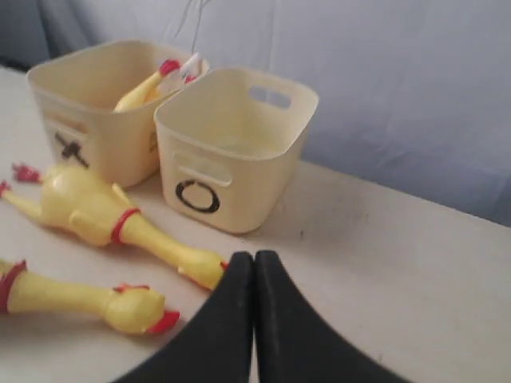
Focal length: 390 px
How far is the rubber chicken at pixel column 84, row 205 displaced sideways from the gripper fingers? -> 0.195 meters to the left.
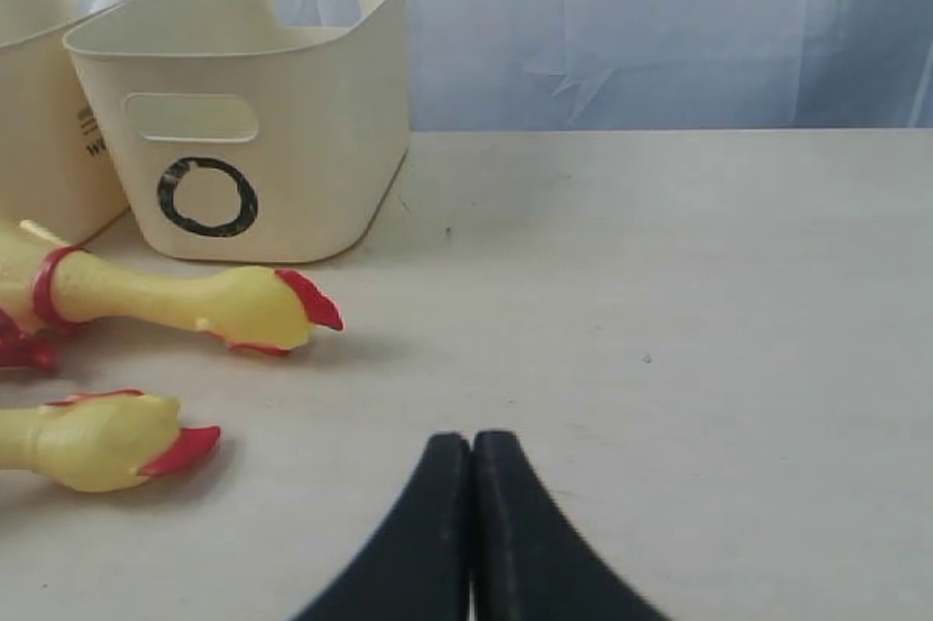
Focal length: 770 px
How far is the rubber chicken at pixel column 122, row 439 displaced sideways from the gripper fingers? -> 0.153 meters to the left.
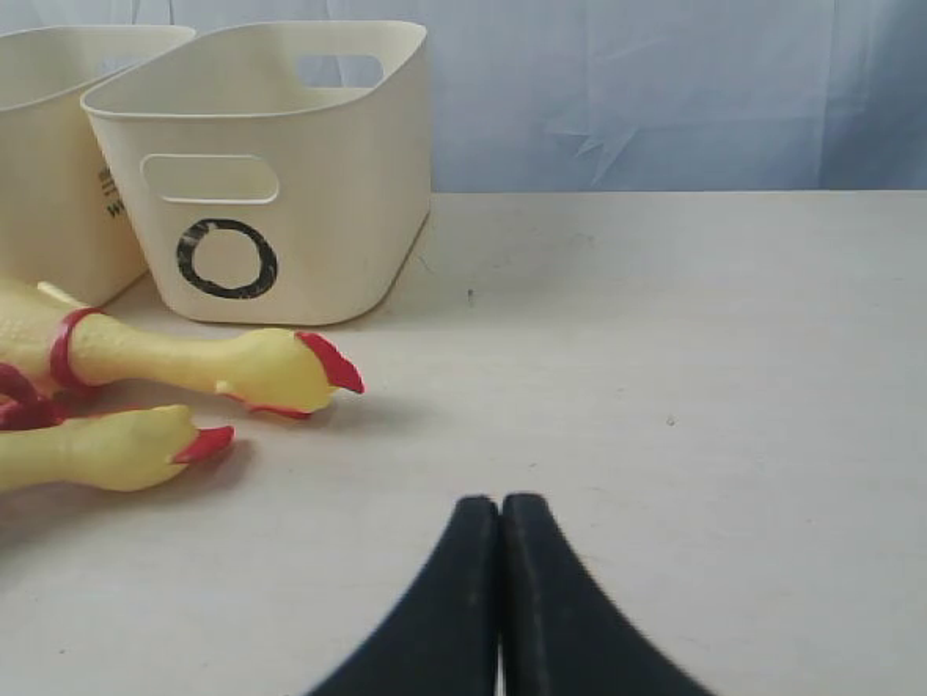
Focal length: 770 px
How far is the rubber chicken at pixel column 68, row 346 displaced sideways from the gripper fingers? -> 0.225 meters to the left.
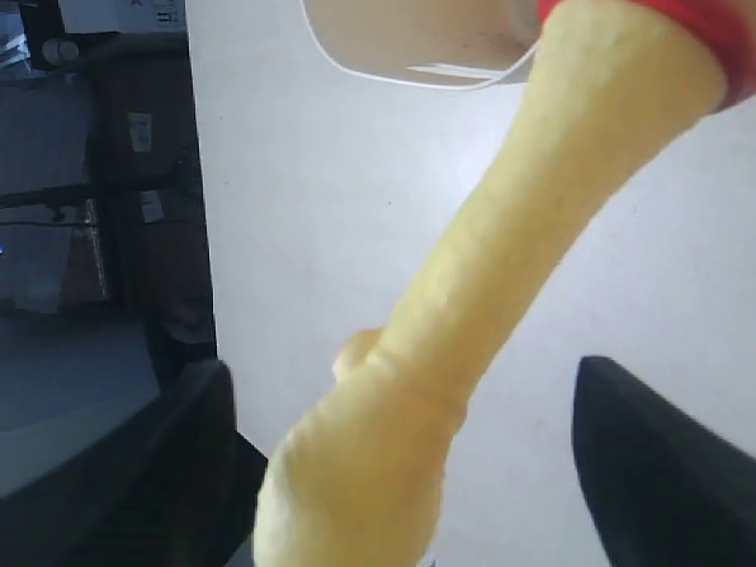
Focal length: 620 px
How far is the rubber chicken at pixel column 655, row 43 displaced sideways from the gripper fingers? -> 0.054 meters to the right.
